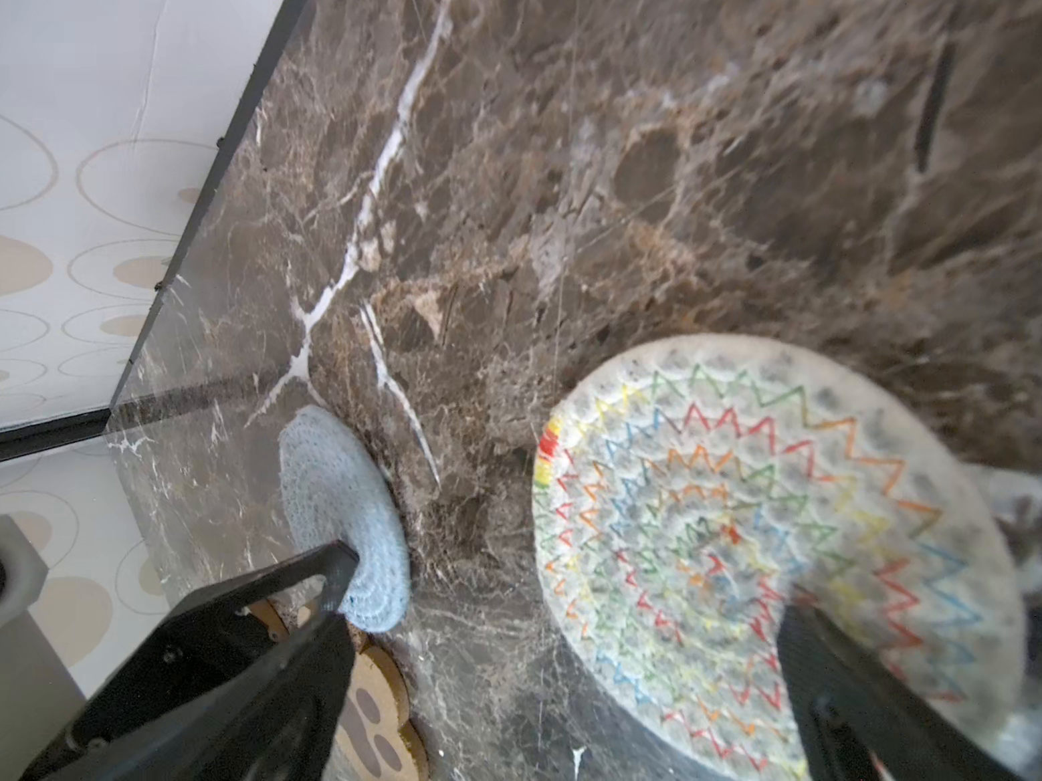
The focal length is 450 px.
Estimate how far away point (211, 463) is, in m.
0.335
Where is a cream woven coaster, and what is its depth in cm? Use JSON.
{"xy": [758, 547], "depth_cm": 9.4}
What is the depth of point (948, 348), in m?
0.076
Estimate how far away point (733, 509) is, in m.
0.095
